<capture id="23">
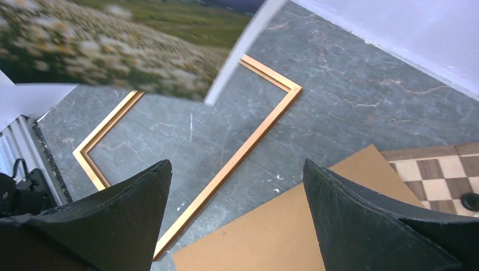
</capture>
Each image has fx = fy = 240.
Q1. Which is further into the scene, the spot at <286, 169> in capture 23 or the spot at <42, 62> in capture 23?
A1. the spot at <286, 169> in capture 23

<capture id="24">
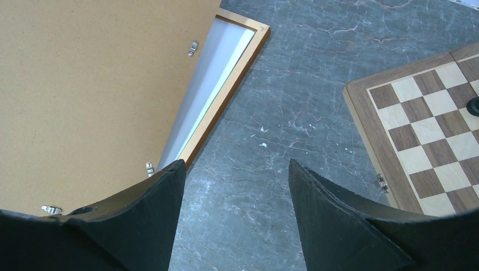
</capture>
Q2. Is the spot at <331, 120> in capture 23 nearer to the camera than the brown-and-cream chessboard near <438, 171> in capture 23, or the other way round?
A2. the brown-and-cream chessboard near <438, 171> in capture 23

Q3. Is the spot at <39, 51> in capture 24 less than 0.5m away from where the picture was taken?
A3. yep

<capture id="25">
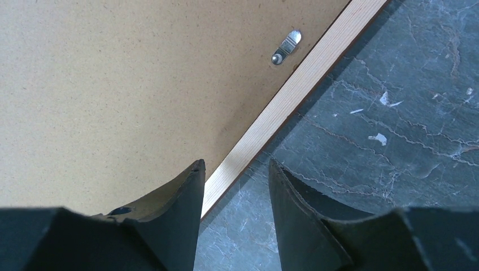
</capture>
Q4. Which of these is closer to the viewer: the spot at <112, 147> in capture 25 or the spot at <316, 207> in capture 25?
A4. the spot at <316, 207> in capture 25

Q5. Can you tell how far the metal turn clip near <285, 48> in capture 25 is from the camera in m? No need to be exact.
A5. about 0.16m

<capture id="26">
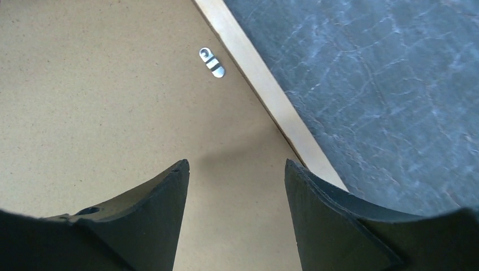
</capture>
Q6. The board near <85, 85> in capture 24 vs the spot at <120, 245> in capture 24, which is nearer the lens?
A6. the spot at <120, 245> in capture 24

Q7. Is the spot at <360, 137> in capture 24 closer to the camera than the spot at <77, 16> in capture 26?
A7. nope

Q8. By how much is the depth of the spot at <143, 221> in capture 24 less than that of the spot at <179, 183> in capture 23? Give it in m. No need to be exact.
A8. 0.41m

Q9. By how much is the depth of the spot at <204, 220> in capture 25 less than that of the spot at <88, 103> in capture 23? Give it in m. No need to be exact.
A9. 0.45m

